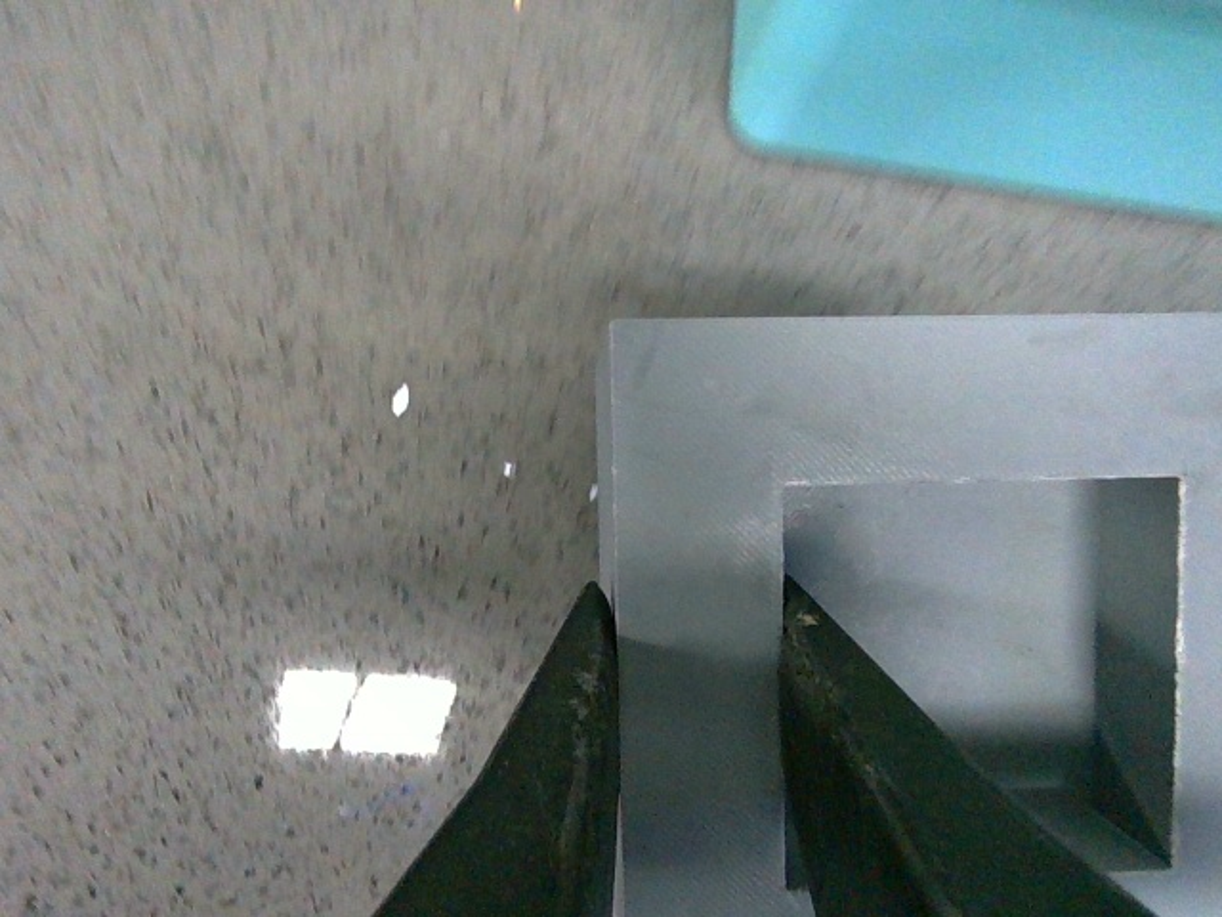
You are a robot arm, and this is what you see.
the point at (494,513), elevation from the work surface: 0 millimetres
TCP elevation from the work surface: 105 millimetres
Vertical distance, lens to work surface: 206 millimetres
